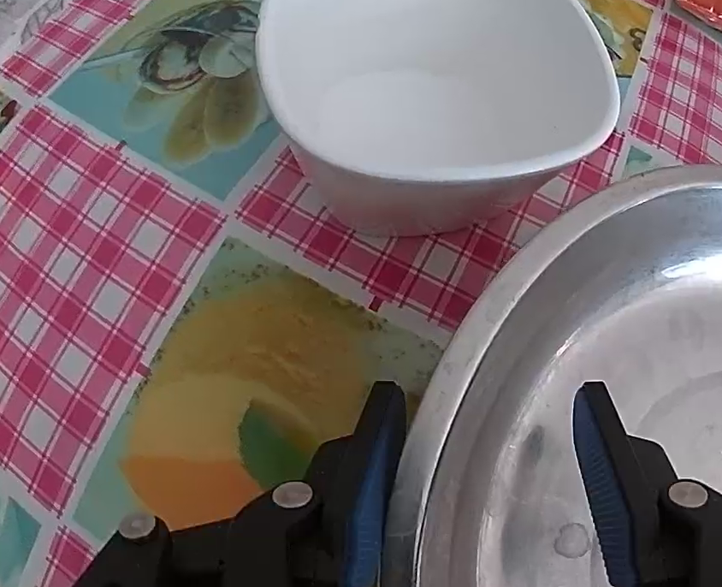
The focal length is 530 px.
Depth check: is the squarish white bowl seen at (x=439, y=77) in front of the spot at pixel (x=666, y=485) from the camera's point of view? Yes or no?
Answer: No
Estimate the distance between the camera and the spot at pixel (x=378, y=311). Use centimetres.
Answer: Approx. 17.5 cm
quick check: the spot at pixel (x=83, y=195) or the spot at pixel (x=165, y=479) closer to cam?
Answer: The spot at pixel (x=165, y=479)
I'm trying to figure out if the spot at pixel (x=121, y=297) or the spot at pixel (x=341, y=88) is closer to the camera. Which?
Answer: The spot at pixel (x=121, y=297)
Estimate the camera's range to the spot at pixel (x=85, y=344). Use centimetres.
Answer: Approx. 16.6 cm
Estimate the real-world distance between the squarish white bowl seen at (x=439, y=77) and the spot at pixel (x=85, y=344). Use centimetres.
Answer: Approx. 17.4 cm
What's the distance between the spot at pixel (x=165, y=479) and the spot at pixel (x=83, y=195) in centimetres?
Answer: Approx. 11.0 cm
